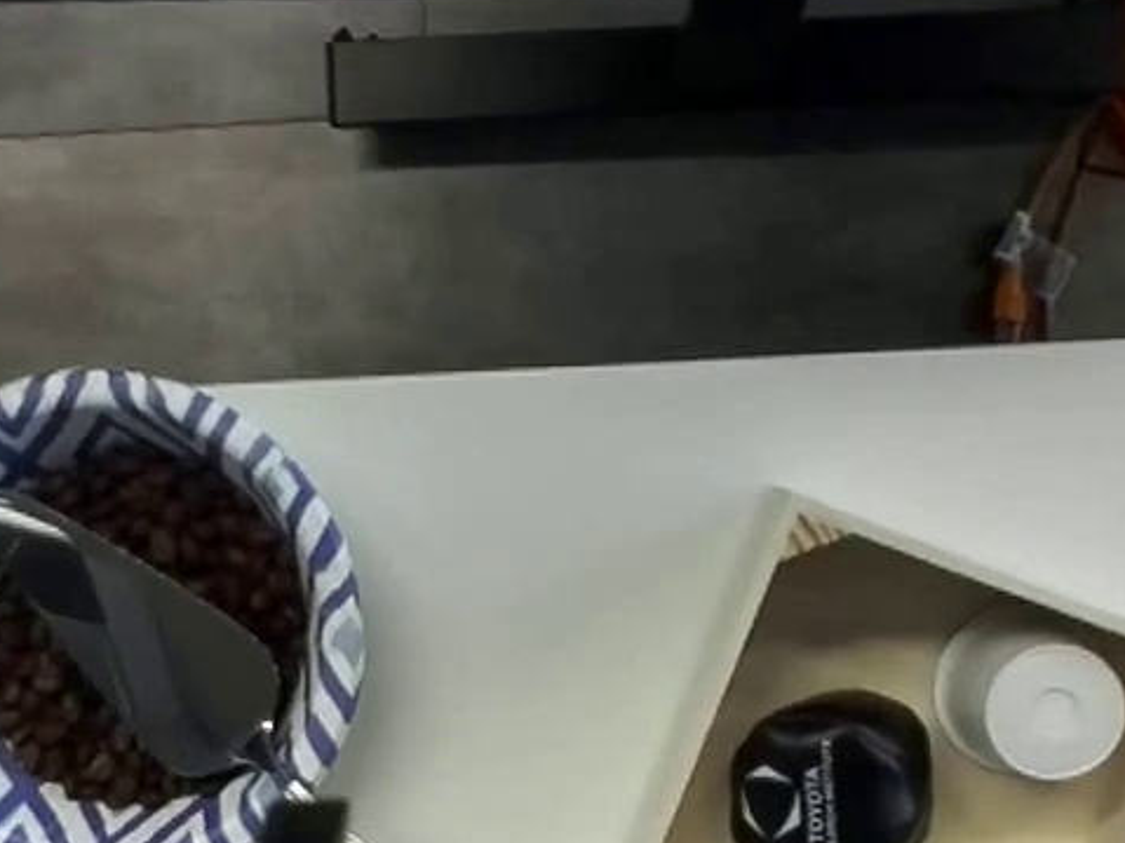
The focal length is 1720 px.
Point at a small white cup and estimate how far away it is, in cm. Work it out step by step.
Pixel: (1029, 700)
Edges: (954, 639), (1101, 764)
Size in pixels = √((1101 − 954)² + (764 − 639)²) = 193 px
Physical size ≈ 5.5 cm
Depth = focal length × physical size ÷ size in pixels = 1720 × 5.5 ÷ 193 = 49.0 cm
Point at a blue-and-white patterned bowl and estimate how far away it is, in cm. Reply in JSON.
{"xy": [69, 412], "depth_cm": 49.4}
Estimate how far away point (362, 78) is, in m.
1.297
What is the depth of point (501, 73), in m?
1.288
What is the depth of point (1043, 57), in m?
1.265
